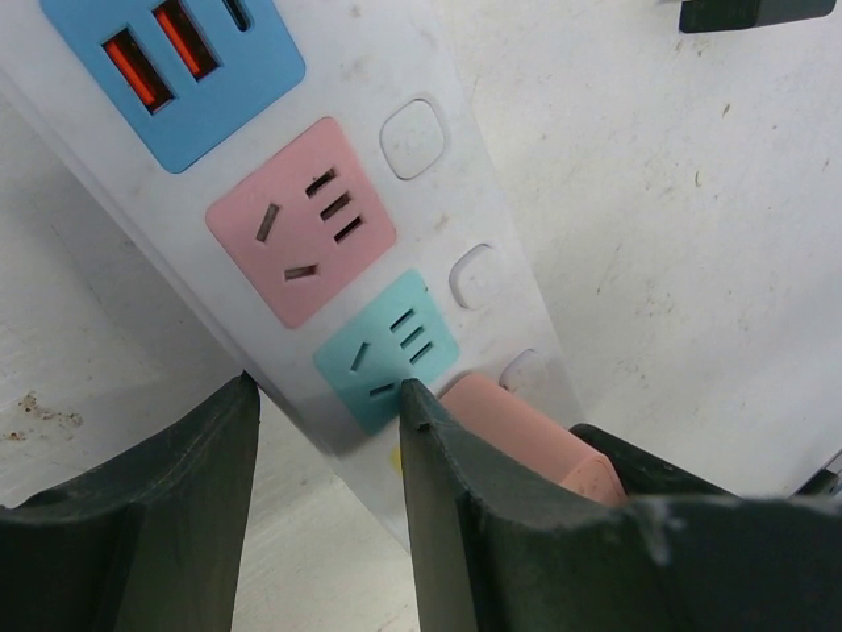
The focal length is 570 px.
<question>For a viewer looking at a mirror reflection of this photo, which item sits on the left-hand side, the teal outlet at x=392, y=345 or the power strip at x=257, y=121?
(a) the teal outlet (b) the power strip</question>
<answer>a</answer>
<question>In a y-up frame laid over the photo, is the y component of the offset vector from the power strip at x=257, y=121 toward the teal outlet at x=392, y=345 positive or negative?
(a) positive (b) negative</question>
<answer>b</answer>
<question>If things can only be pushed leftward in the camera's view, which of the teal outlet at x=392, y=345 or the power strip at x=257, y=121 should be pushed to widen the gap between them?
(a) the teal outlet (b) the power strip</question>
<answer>b</answer>
